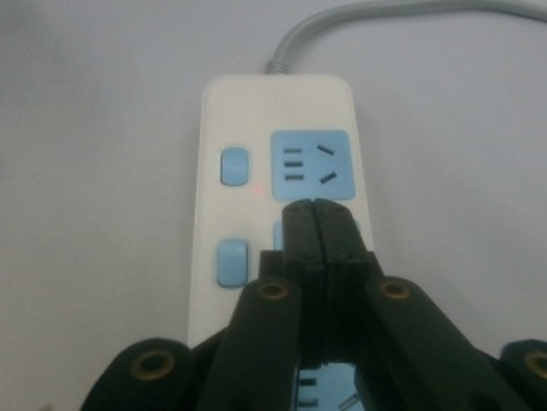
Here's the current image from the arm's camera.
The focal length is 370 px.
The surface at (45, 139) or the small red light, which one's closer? The small red light
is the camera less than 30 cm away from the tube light No tube light visible
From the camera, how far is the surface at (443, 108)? 20.9 cm
